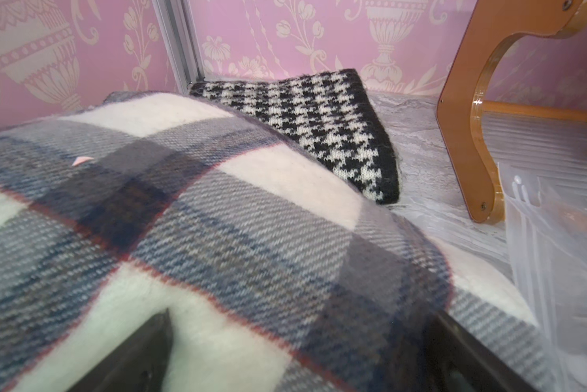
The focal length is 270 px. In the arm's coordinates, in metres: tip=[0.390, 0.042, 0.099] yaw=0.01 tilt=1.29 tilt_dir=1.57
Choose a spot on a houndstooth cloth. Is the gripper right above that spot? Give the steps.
Houndstooth cloth: pixel (317, 107)
Where the gripper would land: (293, 387)
Offset right in the image ≈ 0.021 m
Offset up in the image ≈ 0.222 m
Image right, in the arm's axes = (cos(yaw), sin(yaw)) = (cos(0.01), sin(0.01)) = (1.000, 0.010)
Image up, in the arm's axes = (-sin(yaw), cos(yaw)) = (-0.010, 1.000)
Move = offset right × image right + offset up × image up = 0.021 × (1.000, 0.010) + 0.222 × (-0.010, 1.000) = (0.019, 0.222) m
Goal = tip + move = (0.390, 0.042) + (0.019, 0.222) = (0.409, 0.264) m
Distance to move = √(0.019² + 0.222²) = 0.223 m
Lined up (within 0.02 m)? 0.223 ≥ 0.02, so no
